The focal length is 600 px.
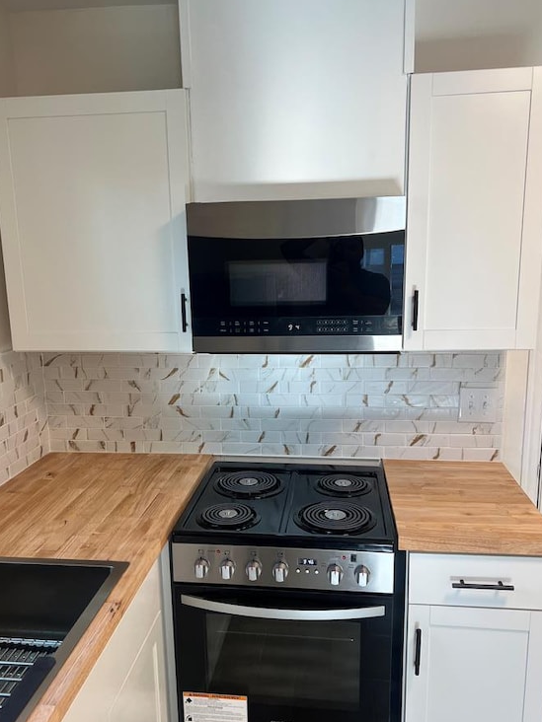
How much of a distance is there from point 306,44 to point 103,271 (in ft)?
2.97

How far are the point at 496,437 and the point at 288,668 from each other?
1.08 metres

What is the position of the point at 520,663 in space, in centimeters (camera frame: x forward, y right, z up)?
(166, 70, -84)

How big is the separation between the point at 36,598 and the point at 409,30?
183cm

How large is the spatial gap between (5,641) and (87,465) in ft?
2.63

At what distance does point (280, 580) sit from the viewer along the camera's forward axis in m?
1.67

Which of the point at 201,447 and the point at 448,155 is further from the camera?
the point at 201,447

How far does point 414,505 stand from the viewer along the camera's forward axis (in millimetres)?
1821

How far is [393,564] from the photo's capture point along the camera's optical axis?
1653 mm

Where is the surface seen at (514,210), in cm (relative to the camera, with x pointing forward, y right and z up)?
(176, 70, 43)

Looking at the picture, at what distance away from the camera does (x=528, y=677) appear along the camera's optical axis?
1665 mm

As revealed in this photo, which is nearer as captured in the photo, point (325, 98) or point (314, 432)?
point (325, 98)

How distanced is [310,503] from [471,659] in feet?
2.07

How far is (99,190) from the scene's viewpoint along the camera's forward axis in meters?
1.86

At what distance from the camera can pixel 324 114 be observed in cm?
179

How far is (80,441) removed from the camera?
7.70 feet

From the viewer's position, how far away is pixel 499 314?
182 cm

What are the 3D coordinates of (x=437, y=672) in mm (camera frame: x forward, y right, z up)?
(1688, 474, -884)

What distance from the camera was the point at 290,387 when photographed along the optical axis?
2.23 m

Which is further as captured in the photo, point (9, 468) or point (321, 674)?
point (9, 468)

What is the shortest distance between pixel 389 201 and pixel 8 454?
1495 mm
